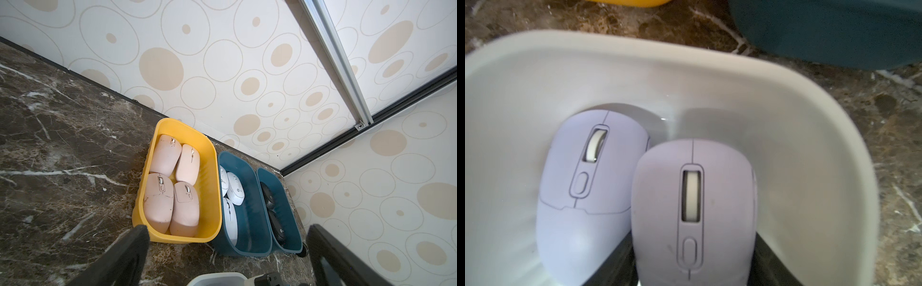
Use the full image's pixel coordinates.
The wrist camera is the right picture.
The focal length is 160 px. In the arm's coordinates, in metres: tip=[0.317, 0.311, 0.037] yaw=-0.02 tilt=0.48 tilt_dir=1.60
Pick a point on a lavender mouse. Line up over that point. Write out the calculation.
Lavender mouse: pixel (692, 210)
Spot straight below the gripper: (693, 233)
Gap right in the image ≈ 0.000 m
Gap up in the image ≈ 0.025 m
Image right, in the arm's axes = (cos(yaw), sin(yaw)) = (cos(-0.02), sin(-0.02)) = (1.000, -0.020)
Image up, in the arm's axes = (-sin(yaw), cos(yaw)) = (0.020, 1.000)
Move = gap right * image right + gap up * image up = 0.000 * (1.000, -0.020) + 0.025 * (0.020, 1.000) = (0.001, 0.025) m
Target = tip + move = (0.317, 0.311) + (0.001, 0.025) = (0.318, 0.336) m
Length of the move = sqrt(0.001^2 + 0.025^2) = 0.025 m
Already lined up (within 0.02 m)? 0.025 >= 0.02, so no
